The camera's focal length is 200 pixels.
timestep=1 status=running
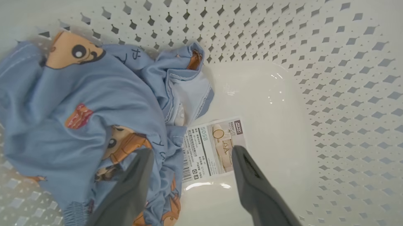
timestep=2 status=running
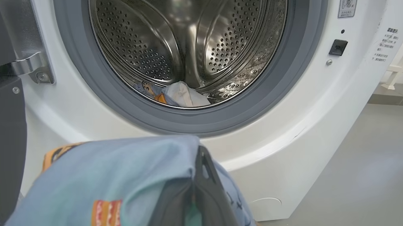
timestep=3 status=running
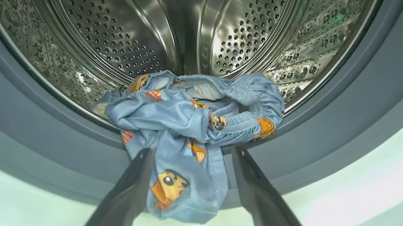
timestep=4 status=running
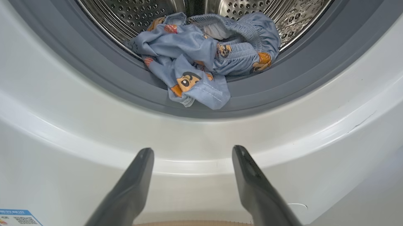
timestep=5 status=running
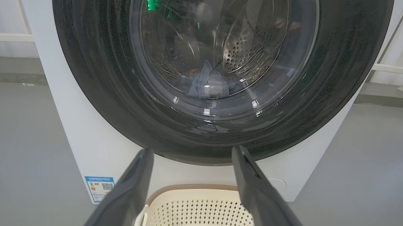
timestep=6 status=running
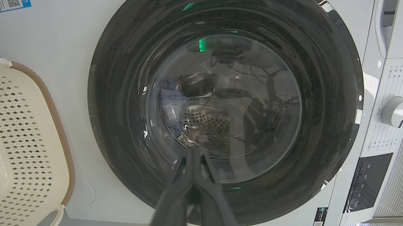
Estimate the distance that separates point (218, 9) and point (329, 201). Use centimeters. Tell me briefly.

distance from point (218, 9) to point (329, 201) is roughly 41 cm

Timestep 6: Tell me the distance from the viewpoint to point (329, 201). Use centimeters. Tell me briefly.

The range from the camera to point (329, 201) is 39 cm.

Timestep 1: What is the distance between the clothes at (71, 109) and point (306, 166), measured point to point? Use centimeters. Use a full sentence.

The actual distance between the clothes at (71, 109) and point (306, 166) is close to 22 cm.

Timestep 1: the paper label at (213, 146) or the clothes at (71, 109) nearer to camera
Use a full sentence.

Measured from the camera, the closer of the paper label at (213, 146) and the clothes at (71, 109) is the clothes.

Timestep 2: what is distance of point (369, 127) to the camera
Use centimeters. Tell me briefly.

The depth of point (369, 127) is 97 cm.

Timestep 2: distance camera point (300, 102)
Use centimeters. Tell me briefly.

The range from the camera to point (300, 102) is 32 cm.

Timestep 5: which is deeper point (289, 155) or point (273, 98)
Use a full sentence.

Of point (289, 155) and point (273, 98), the camera is farther from point (289, 155).

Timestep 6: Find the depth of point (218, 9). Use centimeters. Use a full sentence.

Seen from the camera, point (218, 9) lies at a depth of 30 cm.

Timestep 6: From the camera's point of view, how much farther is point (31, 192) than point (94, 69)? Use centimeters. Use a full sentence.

Point (31, 192) sits deeper in the scene than point (94, 69), by 6 cm.

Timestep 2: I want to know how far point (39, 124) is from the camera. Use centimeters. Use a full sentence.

Seen from the camera, point (39, 124) lies at a depth of 25 cm.

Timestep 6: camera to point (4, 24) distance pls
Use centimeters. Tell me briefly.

From the lens, point (4, 24) is about 35 cm away.

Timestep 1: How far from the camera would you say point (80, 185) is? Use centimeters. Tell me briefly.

The image puts point (80, 185) at a depth of 14 cm.

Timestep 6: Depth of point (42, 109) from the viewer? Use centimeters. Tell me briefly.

The camera is separated from point (42, 109) by 37 cm.

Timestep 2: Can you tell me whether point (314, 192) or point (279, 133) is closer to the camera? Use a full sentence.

Looking at point (314, 192) and point (279, 133), the camera sits closer to point (279, 133).

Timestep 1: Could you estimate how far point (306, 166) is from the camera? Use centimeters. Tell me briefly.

Measured from the camera, point (306, 166) is 21 cm away.

